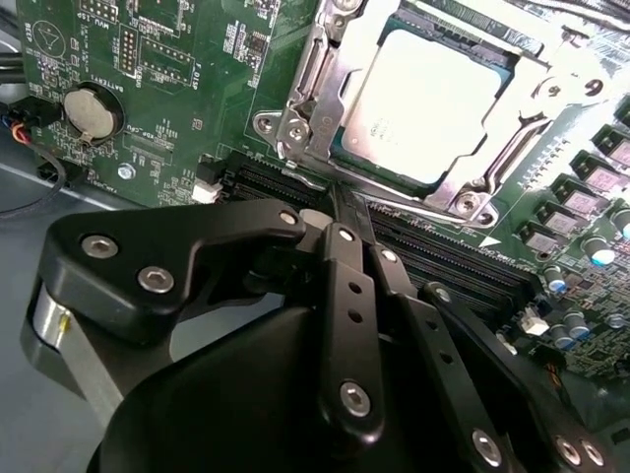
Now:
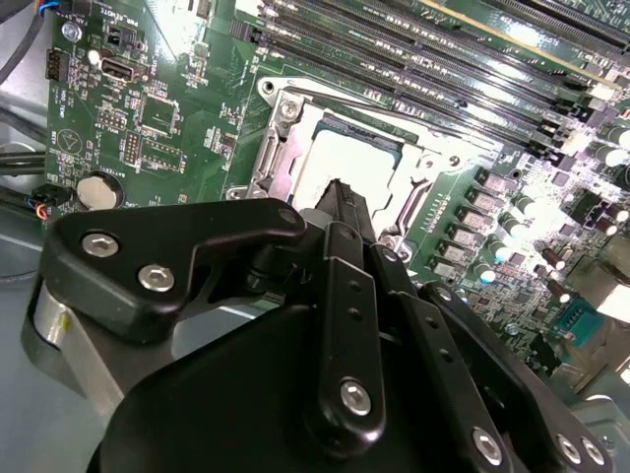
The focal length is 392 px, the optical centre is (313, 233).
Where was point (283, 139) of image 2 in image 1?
[336, 43]
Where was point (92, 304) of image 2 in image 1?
on the gripper
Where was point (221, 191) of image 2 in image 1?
[248, 117]
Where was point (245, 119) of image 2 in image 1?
[281, 11]
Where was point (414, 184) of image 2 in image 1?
[523, 122]
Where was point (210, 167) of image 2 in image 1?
[232, 81]
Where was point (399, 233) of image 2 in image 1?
[486, 189]
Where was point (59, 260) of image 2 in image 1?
on the gripper
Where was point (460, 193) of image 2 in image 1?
[589, 138]
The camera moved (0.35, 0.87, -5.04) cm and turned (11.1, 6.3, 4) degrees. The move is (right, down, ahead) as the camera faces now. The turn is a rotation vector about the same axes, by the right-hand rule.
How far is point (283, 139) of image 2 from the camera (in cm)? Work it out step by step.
Match in image 1: (336, 43)
Lens distortion: small
With the camera's turn undone = (336, 43) rotated by (-11.1, -6.3, -4) degrees = (283, 130)
Shift in y = 130 - 139 = -9 px, too small to triangulate
Estimated depth ~ 18.3 cm
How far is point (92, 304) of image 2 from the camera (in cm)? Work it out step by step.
Match in image 1: it moves with the camera, so can't triangulate
Estimated depth ~ 7.0 cm
